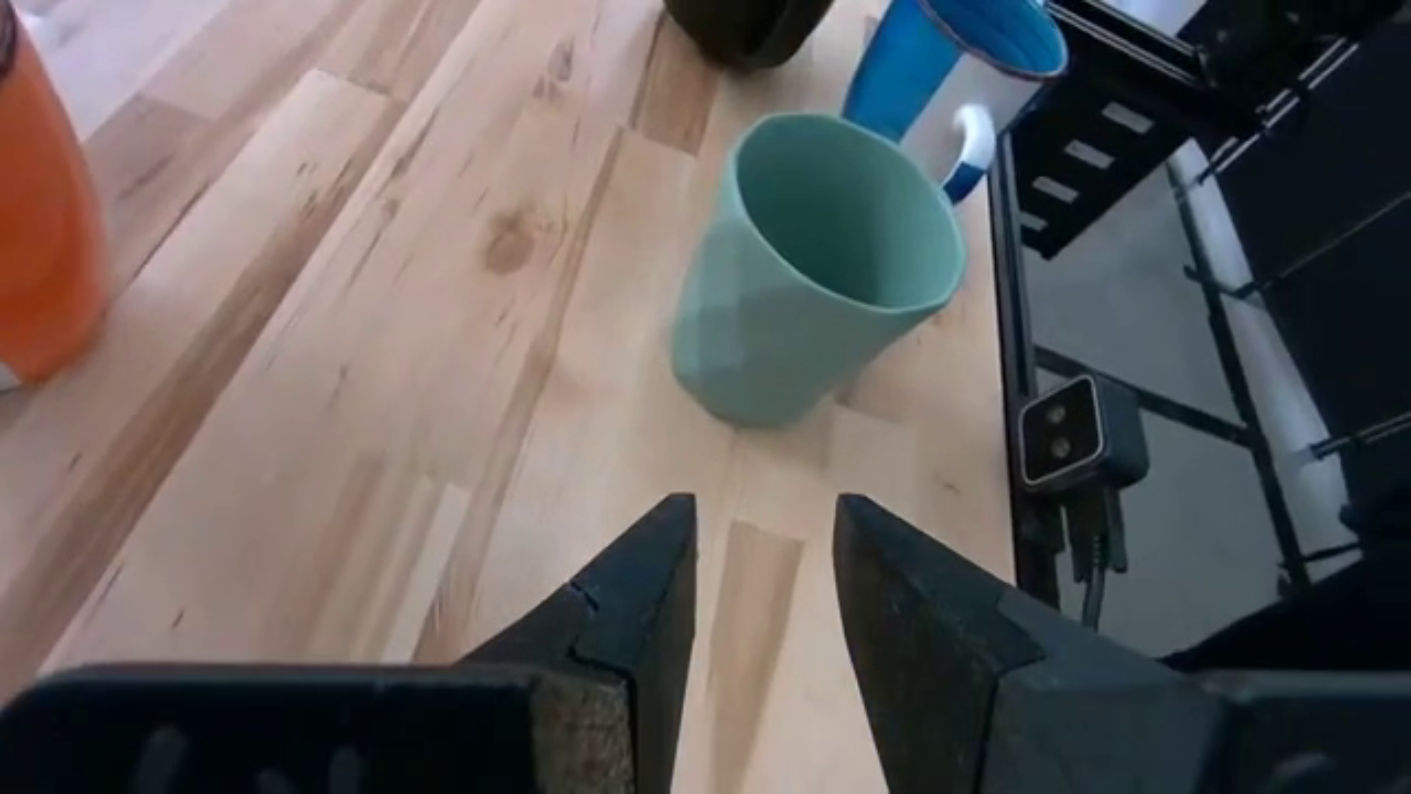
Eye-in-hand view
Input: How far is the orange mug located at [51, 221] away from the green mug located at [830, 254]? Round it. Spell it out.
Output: Twenty-five centimetres
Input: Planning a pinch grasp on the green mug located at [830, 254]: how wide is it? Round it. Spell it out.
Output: Seven centimetres
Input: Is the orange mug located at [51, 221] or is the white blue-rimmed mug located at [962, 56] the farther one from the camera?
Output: The white blue-rimmed mug
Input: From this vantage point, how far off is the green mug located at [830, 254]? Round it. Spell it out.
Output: Thirty centimetres
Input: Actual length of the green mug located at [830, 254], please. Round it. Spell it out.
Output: Twelve centimetres
